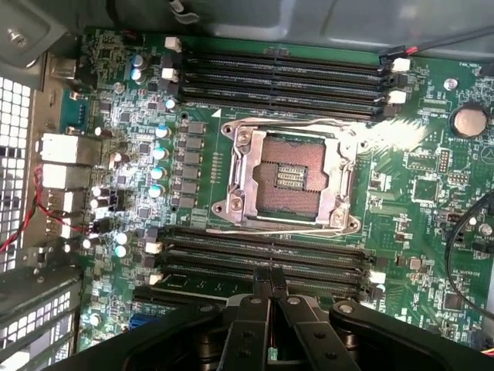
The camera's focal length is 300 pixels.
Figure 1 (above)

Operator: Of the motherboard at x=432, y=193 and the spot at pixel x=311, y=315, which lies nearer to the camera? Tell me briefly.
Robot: Should be the spot at pixel x=311, y=315.
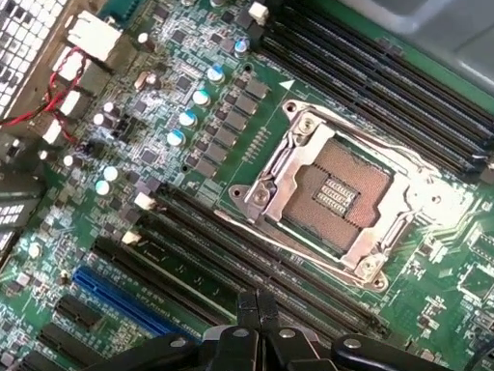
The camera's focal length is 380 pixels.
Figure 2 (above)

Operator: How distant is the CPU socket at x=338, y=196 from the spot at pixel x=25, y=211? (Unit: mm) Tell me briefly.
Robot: Close to 176 mm.
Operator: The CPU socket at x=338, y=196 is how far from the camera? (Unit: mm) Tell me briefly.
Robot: Somewhere near 212 mm.
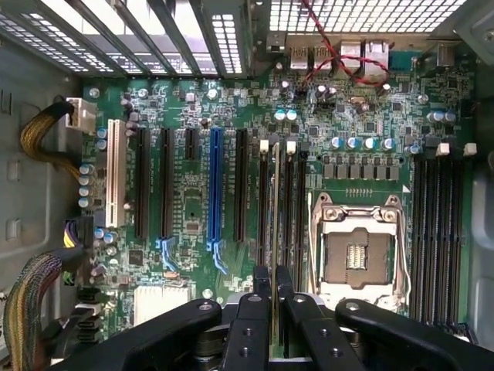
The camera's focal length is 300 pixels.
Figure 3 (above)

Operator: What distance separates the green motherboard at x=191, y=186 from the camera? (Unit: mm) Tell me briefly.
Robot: Roughly 252 mm from the viewpoint.
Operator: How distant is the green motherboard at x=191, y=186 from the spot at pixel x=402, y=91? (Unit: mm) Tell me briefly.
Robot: Just about 187 mm.
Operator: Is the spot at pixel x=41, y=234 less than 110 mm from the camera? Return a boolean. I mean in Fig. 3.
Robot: False
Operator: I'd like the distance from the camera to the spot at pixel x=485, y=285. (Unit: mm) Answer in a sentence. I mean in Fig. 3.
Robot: The depth is 226 mm.
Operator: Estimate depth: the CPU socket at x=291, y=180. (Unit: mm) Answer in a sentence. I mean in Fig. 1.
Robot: The depth is 210 mm.
